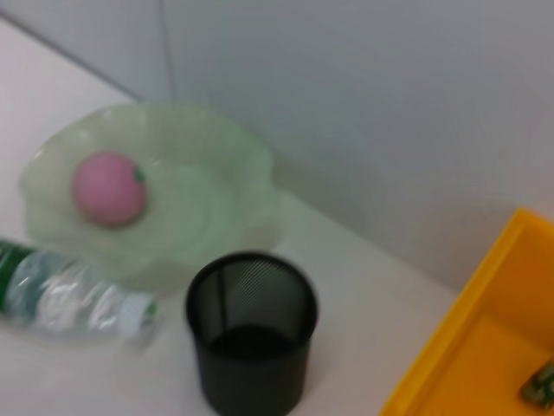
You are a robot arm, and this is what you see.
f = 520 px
Give the range difference of point x=221, y=121 relative to point x=61, y=227. Give it in millimeters. Digits only. 81
How far back from the lens is point x=383, y=72? Give it in millimeters. Digits only. 374
I want to know how far point x=127, y=201 is from the camera. Give it in millimeters. Digits only. 468
